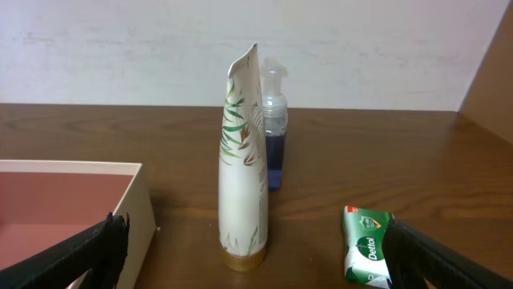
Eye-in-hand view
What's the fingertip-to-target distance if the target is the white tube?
107mm.
